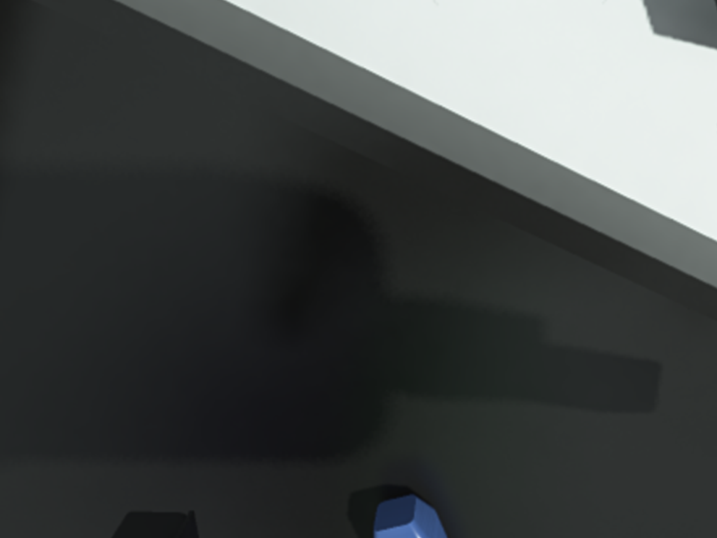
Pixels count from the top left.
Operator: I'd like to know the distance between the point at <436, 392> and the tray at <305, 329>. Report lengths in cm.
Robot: about 3.0 centimetres
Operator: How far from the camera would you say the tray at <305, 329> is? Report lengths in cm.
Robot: about 15.4 centimetres
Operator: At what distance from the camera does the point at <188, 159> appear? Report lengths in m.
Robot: about 0.142 metres
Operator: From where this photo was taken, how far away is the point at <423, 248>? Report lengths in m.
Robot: about 0.142 metres
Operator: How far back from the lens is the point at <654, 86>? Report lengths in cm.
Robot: about 12.5 centimetres
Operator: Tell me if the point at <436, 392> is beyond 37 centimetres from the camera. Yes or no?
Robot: no
